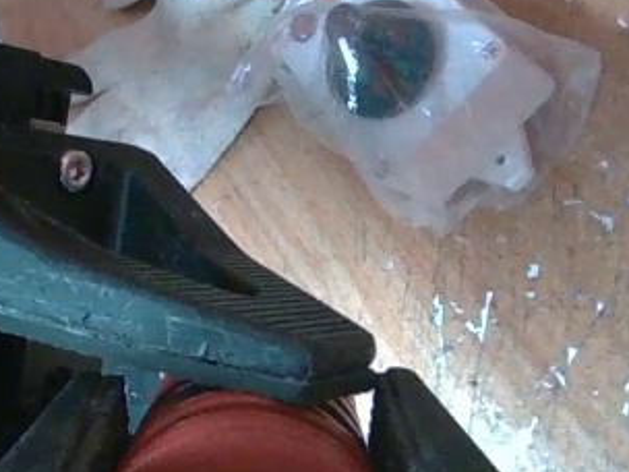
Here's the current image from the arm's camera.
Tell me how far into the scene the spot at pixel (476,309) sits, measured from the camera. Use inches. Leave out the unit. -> 10.7
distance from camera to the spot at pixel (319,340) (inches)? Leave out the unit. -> 3.4
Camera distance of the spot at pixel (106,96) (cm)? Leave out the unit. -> 38.6
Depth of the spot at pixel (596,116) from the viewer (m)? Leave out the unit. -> 0.259
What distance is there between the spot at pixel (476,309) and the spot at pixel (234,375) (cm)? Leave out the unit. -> 19.6
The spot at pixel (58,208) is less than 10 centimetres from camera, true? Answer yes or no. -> no
